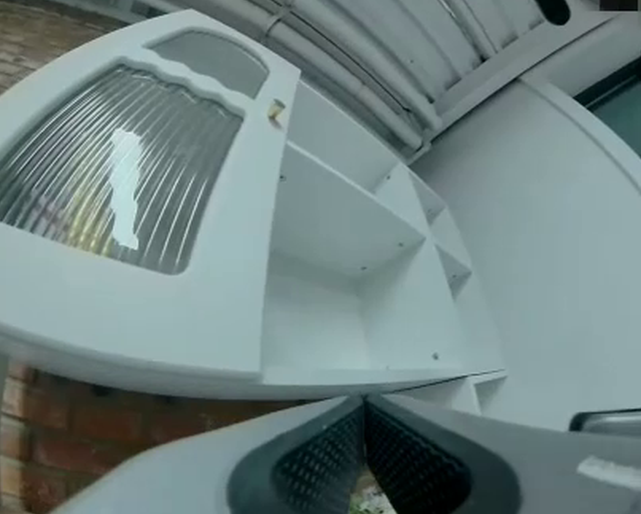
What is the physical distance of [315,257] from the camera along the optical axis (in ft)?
1.901

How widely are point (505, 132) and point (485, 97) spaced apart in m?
0.339

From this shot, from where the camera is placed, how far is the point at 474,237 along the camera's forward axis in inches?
39.87

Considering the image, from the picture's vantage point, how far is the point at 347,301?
0.606 m

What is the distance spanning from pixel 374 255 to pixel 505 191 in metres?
0.887

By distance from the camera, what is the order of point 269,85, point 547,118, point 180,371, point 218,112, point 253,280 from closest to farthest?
point 180,371
point 253,280
point 218,112
point 269,85
point 547,118

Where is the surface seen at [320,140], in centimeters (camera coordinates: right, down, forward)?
(-0.5, -32.9, 65.5)

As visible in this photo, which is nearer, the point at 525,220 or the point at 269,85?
the point at 269,85

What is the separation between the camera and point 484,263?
0.932m

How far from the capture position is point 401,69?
1.251 meters

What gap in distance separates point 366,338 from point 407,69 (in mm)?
1595

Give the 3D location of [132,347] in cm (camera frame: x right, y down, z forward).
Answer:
(-10.3, 4.6, 11.0)

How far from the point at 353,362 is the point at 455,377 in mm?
236

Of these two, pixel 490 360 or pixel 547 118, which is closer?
pixel 490 360

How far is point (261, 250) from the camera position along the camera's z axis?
0.200 meters

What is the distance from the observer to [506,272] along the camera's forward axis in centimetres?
83.3

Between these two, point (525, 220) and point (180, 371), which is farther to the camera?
point (525, 220)

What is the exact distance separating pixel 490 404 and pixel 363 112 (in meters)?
1.404

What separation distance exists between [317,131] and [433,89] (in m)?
1.283

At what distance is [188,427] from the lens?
322mm

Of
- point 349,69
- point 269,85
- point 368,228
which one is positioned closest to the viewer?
point 269,85

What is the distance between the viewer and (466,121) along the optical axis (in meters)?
1.268

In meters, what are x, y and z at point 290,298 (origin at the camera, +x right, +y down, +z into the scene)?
(-0.065, 0.088, 0.508)
